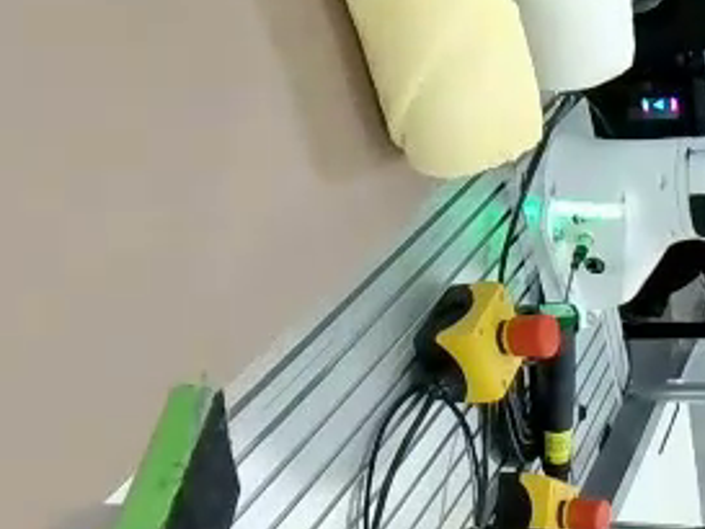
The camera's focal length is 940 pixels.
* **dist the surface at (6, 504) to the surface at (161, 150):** 14.1 cm
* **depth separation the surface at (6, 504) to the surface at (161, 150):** 6.1 cm
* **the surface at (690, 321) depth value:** 265.5 cm
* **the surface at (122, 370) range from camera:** 32.9 cm
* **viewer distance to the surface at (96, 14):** 31.5 cm
